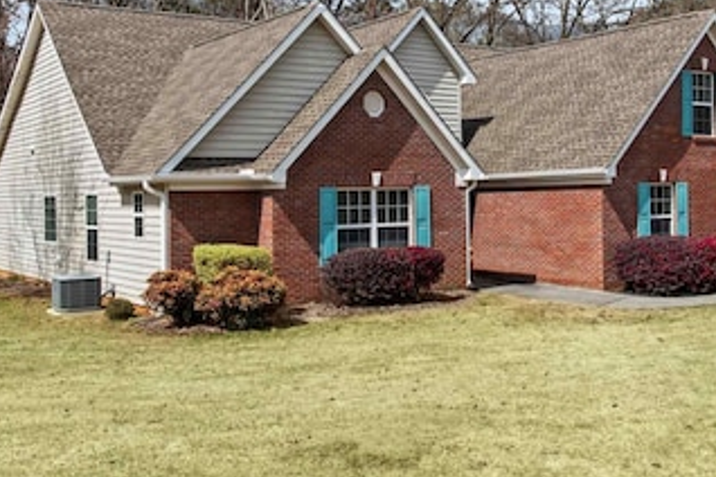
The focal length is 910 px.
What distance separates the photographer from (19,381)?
1070 centimetres

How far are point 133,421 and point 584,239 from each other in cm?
1261

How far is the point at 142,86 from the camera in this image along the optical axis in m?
20.0

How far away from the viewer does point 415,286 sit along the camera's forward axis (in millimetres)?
16922

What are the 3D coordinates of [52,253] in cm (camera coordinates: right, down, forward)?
(-699, 31, 2119)

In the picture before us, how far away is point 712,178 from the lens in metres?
20.9

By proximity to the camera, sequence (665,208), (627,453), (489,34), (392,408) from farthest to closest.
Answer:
(489,34), (665,208), (392,408), (627,453)

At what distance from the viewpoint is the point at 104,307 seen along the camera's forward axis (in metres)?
17.7

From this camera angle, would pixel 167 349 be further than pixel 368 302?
No

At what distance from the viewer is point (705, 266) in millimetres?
17803

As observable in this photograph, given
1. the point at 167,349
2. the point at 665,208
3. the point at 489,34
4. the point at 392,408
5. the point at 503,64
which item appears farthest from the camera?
the point at 489,34

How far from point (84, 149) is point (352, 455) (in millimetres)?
13475

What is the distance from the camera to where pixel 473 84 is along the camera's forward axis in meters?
24.7

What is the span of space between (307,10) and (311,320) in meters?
6.49

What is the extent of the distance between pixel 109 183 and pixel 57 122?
11.7 ft

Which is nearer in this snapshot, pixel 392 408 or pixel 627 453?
pixel 627 453

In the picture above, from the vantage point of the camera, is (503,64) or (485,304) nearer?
(485,304)

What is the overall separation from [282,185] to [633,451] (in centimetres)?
972

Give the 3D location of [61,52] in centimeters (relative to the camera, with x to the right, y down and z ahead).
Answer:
(-640, -403, 1967)

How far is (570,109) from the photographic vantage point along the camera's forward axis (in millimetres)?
20933

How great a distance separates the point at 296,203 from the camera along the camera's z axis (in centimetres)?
1647

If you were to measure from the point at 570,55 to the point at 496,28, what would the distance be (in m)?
17.2

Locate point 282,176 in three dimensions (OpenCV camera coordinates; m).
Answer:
(-1.31, -1.10, 15.95)
